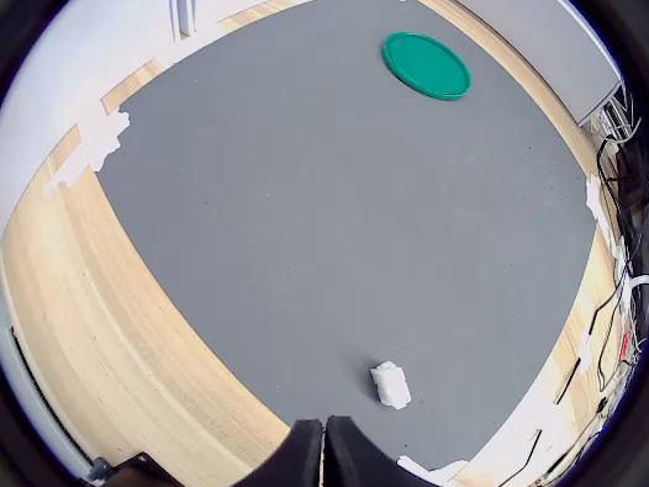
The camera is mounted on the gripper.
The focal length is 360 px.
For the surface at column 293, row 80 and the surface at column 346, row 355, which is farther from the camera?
The surface at column 293, row 80
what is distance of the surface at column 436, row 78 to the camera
9.9 in
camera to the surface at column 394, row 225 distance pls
8.4 in
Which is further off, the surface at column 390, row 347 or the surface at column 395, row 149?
The surface at column 395, row 149
